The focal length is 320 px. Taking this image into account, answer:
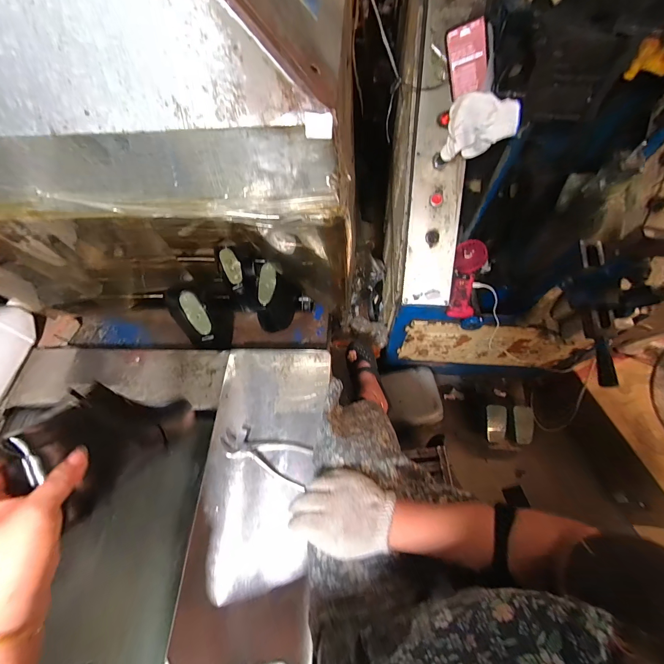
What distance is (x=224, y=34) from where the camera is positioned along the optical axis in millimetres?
312

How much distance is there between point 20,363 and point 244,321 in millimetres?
501

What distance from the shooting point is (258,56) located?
32.3cm

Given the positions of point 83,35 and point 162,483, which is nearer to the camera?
point 83,35

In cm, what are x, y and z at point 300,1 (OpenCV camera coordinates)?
(-3.6, -38.3, 36.8)

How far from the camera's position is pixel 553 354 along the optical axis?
42.09 inches

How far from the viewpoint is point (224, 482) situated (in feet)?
1.902

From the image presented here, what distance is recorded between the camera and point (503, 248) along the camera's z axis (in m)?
0.896

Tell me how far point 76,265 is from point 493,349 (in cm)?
114.5

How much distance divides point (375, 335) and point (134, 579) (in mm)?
888

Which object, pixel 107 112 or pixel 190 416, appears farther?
pixel 190 416

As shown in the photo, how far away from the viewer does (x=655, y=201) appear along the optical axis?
28.39 inches

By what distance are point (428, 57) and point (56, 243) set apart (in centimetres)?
87.7

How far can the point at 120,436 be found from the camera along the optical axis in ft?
1.275

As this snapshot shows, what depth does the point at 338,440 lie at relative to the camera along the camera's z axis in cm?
50.1

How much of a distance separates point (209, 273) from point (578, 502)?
1.526m

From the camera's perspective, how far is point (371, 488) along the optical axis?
0.432 metres

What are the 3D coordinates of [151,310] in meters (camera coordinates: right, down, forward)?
(-0.480, -0.057, 0.847)

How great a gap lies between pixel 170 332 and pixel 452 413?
113.5cm

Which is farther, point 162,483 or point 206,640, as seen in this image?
point 162,483

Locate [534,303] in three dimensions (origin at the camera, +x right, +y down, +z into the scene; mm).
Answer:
(532, -74, 835)

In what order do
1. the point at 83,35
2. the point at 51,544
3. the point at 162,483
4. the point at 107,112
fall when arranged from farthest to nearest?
the point at 162,483, the point at 107,112, the point at 83,35, the point at 51,544

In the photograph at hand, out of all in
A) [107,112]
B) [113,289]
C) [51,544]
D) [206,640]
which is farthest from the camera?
[113,289]
